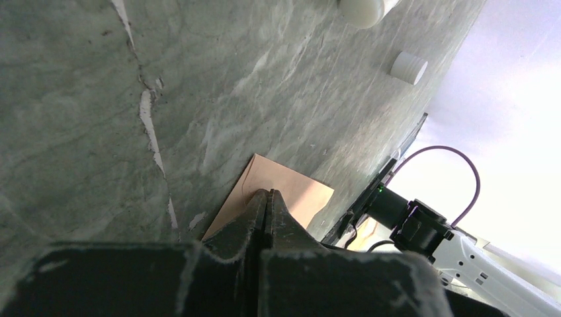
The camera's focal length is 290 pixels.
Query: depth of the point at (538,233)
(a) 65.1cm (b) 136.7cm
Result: (a) 65.1cm
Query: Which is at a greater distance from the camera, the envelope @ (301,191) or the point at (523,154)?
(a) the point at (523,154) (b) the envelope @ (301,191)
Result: (a) the point at (523,154)
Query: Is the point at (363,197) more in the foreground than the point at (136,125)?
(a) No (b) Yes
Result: (a) No
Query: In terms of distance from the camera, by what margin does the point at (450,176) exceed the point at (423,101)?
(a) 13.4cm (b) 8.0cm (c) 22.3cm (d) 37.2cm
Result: (c) 22.3cm
